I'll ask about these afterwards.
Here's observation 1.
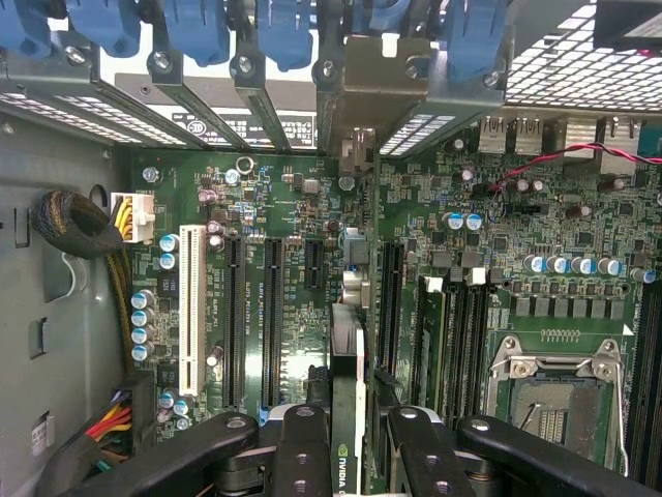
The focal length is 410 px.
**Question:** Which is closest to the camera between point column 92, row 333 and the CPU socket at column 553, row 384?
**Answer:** point column 92, row 333

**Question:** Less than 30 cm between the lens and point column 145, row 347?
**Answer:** yes

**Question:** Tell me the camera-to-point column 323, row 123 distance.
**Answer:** roughly 13.6 cm

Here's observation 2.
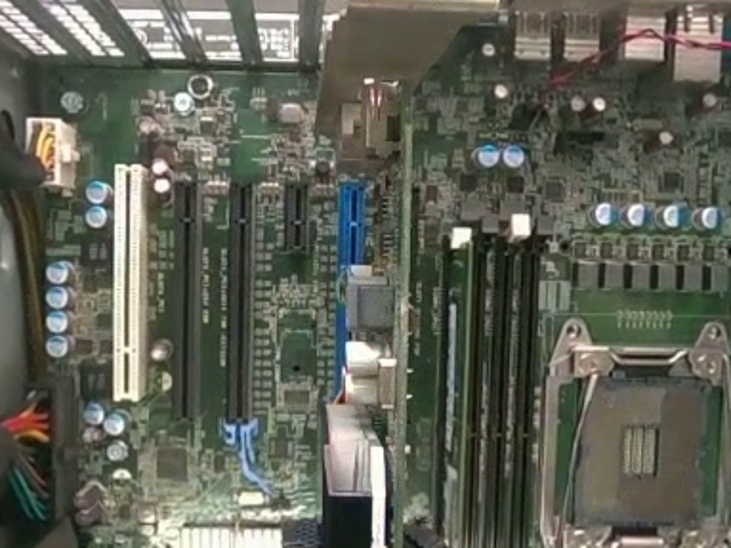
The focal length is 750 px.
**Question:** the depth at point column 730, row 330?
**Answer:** roughly 30.1 cm

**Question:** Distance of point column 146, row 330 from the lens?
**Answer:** roughly 27.8 cm

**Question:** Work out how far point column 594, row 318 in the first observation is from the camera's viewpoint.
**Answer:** roughly 21.9 cm

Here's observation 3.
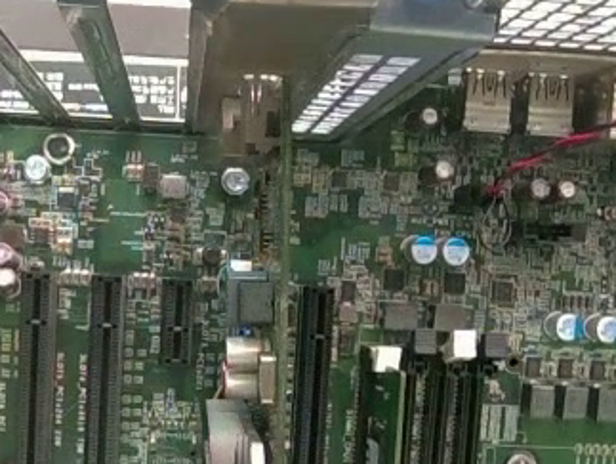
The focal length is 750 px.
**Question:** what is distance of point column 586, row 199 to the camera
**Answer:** roughly 24.2 cm

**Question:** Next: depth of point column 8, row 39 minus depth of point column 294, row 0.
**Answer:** roughly 2.4 cm

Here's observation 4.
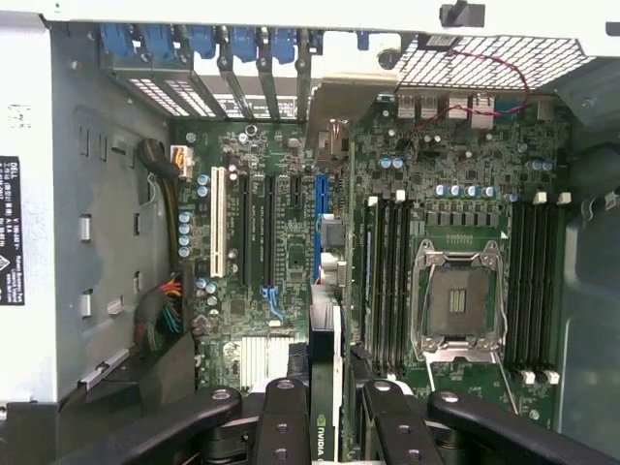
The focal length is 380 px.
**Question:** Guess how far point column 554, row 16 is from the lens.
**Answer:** roughly 16.0 cm

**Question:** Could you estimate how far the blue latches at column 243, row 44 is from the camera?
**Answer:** roughly 18.4 cm

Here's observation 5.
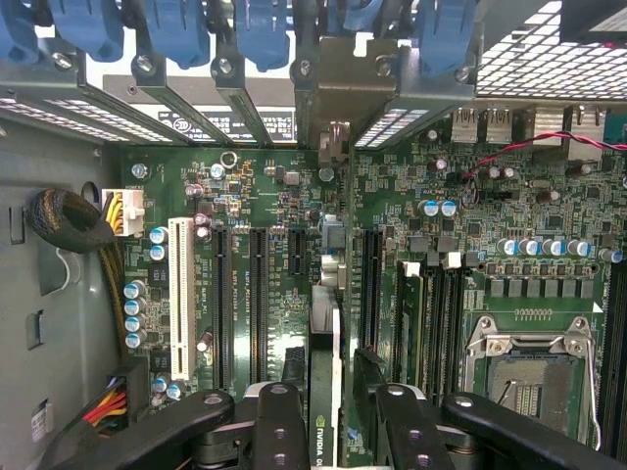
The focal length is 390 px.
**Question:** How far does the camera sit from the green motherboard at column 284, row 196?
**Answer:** roughly 21.0 cm

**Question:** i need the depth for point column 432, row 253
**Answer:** roughly 19.9 cm

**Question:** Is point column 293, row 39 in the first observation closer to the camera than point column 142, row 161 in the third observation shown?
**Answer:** yes

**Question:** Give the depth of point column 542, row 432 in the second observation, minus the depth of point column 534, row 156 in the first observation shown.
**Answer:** 8.9 cm

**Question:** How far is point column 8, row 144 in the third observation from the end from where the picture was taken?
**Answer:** roughly 21.4 cm

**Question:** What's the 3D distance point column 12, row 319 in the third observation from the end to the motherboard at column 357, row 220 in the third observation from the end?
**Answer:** roughly 10.7 cm

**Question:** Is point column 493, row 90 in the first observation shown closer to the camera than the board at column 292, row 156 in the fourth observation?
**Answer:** yes

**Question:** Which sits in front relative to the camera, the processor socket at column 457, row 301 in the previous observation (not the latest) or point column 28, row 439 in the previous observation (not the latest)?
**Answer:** point column 28, row 439 in the previous observation (not the latest)

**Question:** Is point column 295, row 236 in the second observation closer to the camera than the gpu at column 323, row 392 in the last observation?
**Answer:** no

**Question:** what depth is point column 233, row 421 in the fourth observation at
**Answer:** roughly 9.4 cm

